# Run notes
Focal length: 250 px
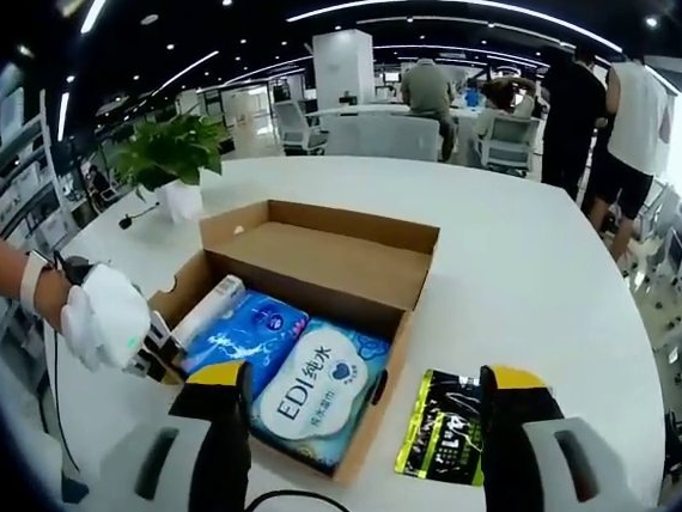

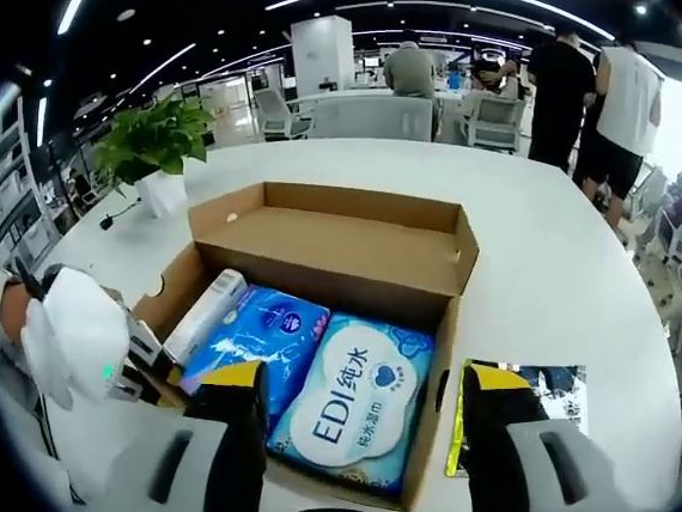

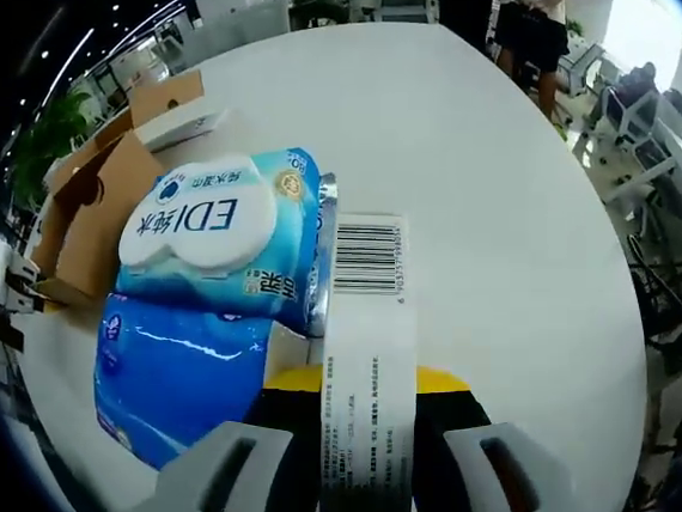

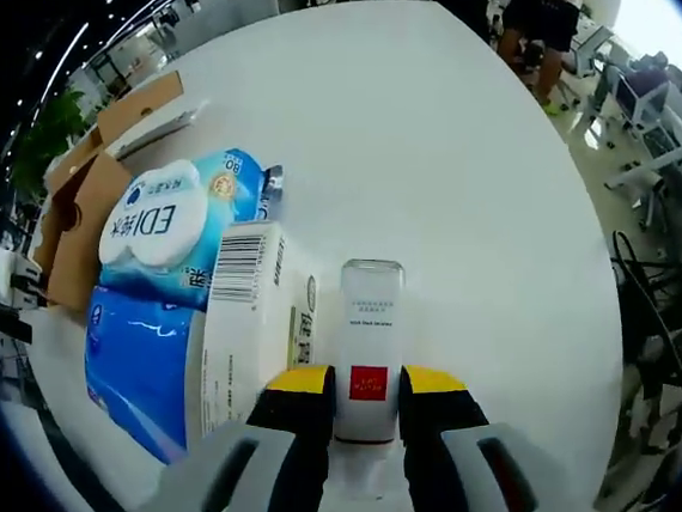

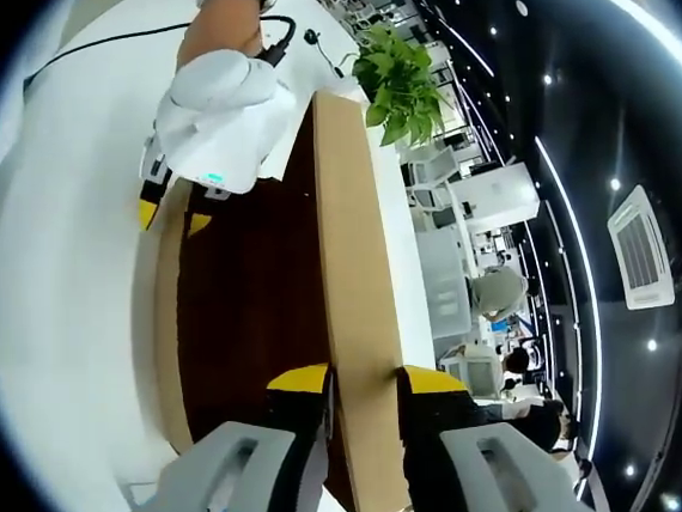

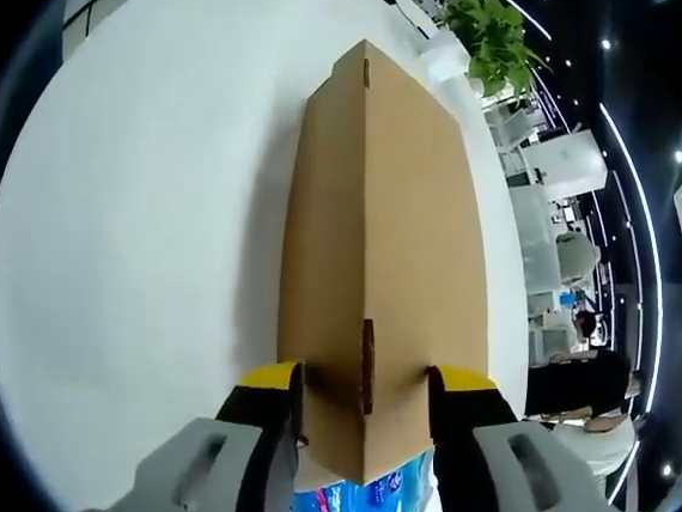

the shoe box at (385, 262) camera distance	0.114 metres
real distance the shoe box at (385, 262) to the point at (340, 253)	0.022 metres
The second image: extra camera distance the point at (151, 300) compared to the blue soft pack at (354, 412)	0.074 metres
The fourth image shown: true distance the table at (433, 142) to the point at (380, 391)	0.174 metres
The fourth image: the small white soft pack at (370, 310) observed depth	0.104 metres
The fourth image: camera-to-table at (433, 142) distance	0.173 metres
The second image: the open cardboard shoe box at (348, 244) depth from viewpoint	0.261 metres
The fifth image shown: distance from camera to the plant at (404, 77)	0.484 metres
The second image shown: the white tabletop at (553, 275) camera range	0.274 metres
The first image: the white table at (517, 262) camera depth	0.361 metres
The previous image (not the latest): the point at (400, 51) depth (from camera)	0.450 metres
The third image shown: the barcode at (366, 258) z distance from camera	0.088 metres
